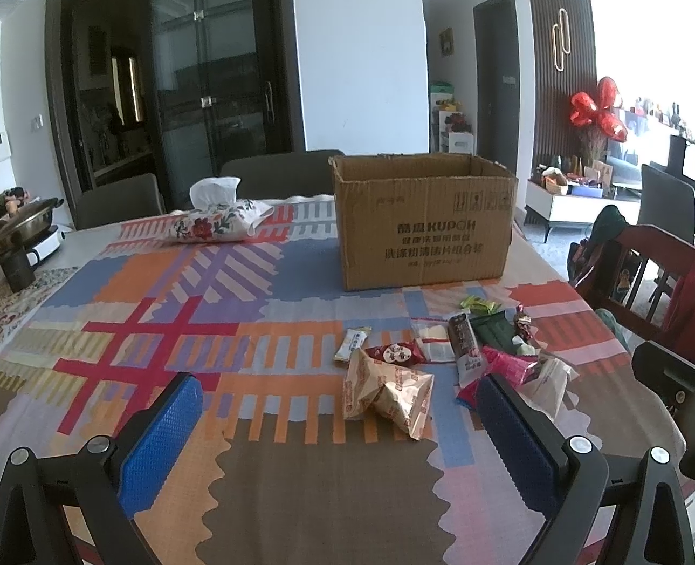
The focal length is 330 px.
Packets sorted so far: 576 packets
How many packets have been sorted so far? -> 576 packets
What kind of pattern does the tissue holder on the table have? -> A floral print
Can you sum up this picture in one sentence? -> Two dark robot grippers reach over a dining table with a colorful cloth, where a cardboard box sits behind a scatter of small wrapped packets.
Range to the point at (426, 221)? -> 15.1 inches, roughly.
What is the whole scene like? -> A table covered with a multicolored cloth fills most of the view, holding a cardboard box, a floral tissue holder and a group of small packets. Two grippers with dark arms come in from the bottom edge. Behind the table are chairs, dark-framed glass doors, a pale wall and a bright area with shiny red balloons.
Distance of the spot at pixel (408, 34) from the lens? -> 46.8 inches, roughly.
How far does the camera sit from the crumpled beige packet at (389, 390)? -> Approximately 9.9 inches.
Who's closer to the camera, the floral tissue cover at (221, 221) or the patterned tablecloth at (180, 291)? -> The patterned tablecloth is nearer the lens.
